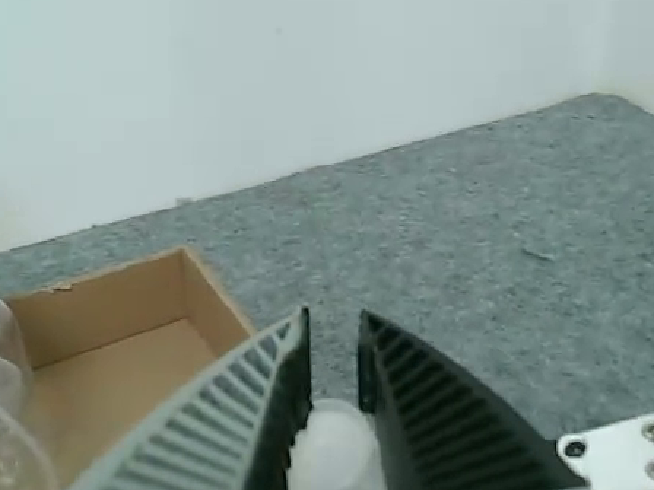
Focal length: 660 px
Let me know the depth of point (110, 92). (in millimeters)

553 millimeters

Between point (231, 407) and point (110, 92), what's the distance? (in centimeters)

50.4 centimeters

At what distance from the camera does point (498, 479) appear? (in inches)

3.2 inches

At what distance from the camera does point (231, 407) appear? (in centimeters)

10.1 centimeters

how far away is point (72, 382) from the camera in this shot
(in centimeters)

43.3 centimeters

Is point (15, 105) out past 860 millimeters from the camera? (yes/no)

no

